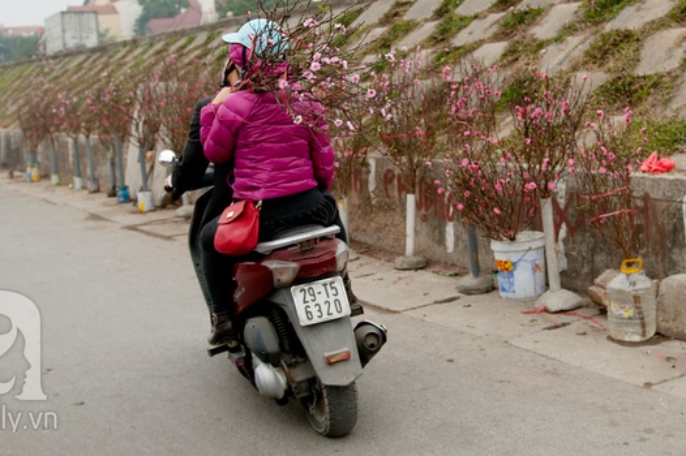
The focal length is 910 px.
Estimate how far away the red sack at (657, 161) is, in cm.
588.3
